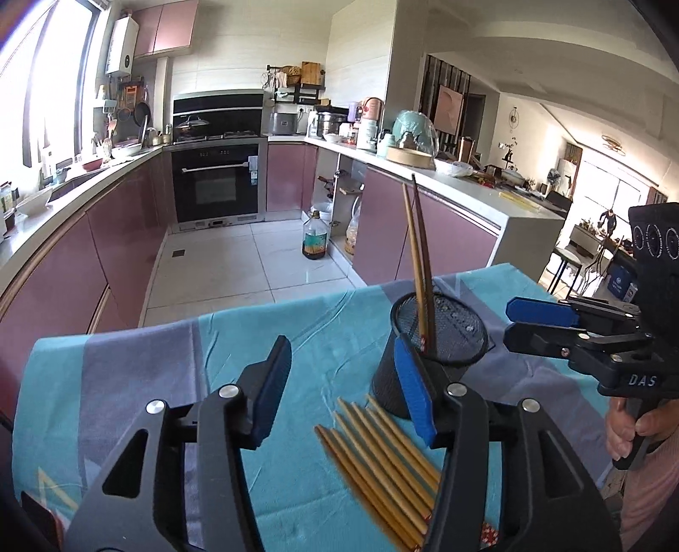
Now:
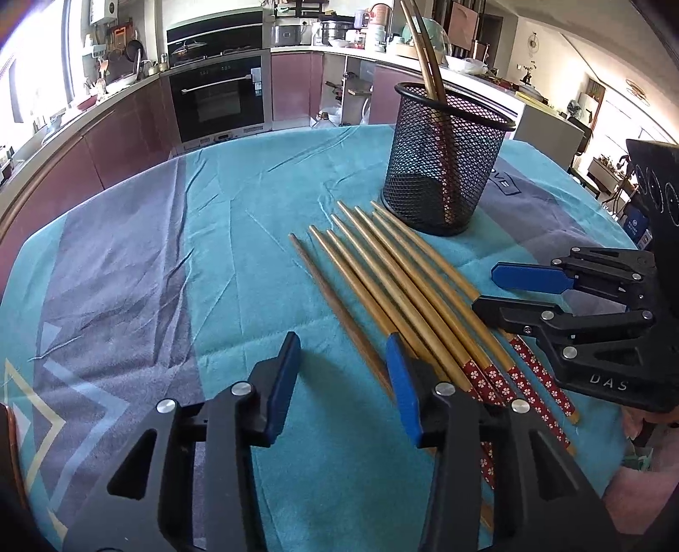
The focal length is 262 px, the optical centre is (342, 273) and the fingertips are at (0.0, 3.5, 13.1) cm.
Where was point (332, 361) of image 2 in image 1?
[339, 520]
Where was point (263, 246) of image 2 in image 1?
[282, 441]
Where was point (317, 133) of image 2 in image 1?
[316, 299]
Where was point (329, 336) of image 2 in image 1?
[336, 506]
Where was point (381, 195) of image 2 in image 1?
[373, 384]
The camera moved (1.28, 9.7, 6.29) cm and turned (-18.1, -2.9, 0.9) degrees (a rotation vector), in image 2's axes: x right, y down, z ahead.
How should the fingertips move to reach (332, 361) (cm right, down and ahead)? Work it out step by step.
Same point in image 1: (339, 520)
Lens distortion: too large to triangulate
Depth ~ 12.2 cm
Right of the camera ~ -0.5 cm
Down from the camera ~ 4.3 cm
Offset = (right, down, depth) - fingertips = (-0.5, 4.3, 12.2) - (0.0, 3.5, 13.1) = (-0.5, 0.8, -0.9) cm
Between the fingers? yes
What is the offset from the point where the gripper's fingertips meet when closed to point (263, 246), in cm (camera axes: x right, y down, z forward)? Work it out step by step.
Same point in image 1: (282, 441)
Lens distortion: too large to triangulate
Depth ~ 16.5 cm
Right of the camera ~ -5.2 cm
Down from the camera ~ -1.8 cm
Offset = (right, down, depth) - fingertips = (-5.2, -1.8, 16.5) - (0.0, 3.5, 13.1) = (-5.2, -5.3, 3.4) cm
Between the fingers? no
